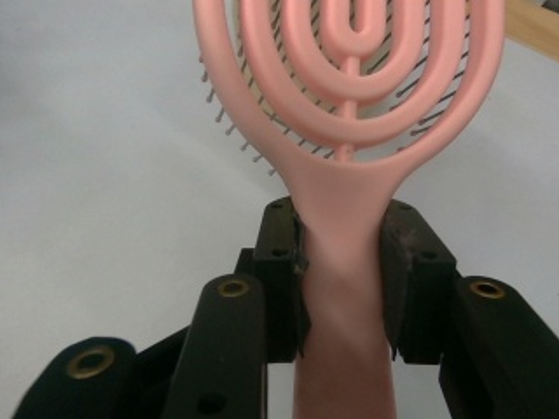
In this image, is the spot at (488,46) over 40 mm away from the camera?
yes
what is distance between the spot at (112,131) and the spot at (350,330)
Give it in mm. Just the number.
232
whether the spot at (144,124) is farther from the viewer than the spot at (280,82)
yes
How far is the spot at (112,131) from me, looking through this camera, in mm? Just the number.
256
Quick one: depth of the spot at (350,330), in mm? Just the number.
75
